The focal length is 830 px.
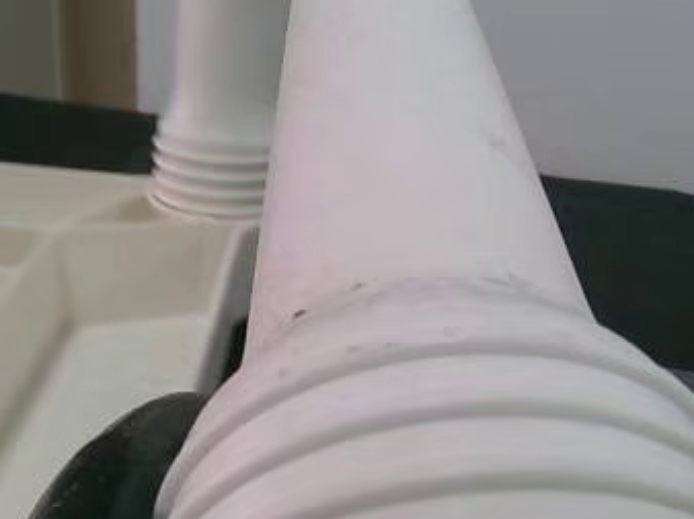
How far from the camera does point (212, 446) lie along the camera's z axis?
2.44 inches

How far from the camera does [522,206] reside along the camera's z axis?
8.6cm

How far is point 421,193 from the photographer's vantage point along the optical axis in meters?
0.082

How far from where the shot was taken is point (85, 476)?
6.8 cm

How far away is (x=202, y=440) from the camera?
2.45 inches

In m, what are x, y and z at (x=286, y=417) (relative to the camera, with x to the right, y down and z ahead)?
(-0.004, 0.011, 0.059)

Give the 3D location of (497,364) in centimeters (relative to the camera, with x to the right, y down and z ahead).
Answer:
(1.1, 0.8, 6.0)

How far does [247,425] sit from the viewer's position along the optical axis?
6.1 cm

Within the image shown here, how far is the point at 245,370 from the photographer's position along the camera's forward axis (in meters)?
0.067

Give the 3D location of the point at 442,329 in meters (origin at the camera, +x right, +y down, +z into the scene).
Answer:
(0.007, 0.005, 0.061)

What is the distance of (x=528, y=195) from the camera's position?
9.0cm

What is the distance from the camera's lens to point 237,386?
0.065 metres

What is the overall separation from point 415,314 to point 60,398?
0.525ft
